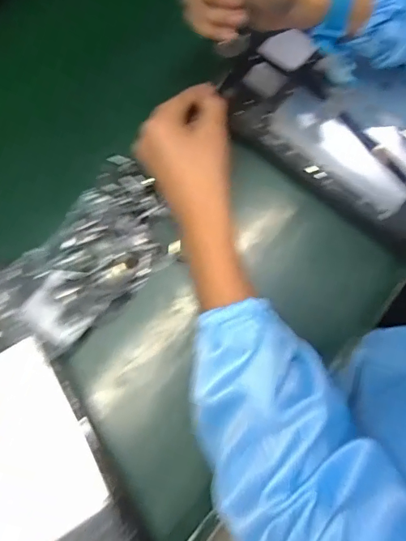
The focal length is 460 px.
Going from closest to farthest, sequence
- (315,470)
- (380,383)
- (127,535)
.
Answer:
(315,470), (127,535), (380,383)

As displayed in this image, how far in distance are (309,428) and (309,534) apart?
59 mm

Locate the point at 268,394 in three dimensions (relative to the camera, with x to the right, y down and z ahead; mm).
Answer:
(42, 75, 311)

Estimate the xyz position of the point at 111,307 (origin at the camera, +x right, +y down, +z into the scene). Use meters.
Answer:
(-0.076, 0.027, 0.394)

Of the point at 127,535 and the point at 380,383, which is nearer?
the point at 127,535

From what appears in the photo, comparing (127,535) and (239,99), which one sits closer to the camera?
(127,535)

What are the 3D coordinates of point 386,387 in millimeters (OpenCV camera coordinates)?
(143, 87, 376)

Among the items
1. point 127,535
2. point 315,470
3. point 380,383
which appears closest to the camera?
point 315,470

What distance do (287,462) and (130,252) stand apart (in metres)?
0.195

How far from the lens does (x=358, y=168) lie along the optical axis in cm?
39.0

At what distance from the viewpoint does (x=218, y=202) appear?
14.10 inches

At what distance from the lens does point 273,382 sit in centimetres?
31.5

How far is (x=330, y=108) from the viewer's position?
0.405 m

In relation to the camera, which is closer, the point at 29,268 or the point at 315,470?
the point at 315,470

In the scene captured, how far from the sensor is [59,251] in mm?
385

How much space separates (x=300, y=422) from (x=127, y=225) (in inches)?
8.11

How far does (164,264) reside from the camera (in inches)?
15.93

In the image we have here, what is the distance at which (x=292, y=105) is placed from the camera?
402mm

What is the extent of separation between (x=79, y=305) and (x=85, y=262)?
0.035 m

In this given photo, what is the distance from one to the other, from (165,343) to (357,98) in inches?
11.11

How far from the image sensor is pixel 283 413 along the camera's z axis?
30.7 centimetres

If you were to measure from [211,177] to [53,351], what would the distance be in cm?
18.1

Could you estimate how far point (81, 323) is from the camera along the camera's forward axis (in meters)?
0.379
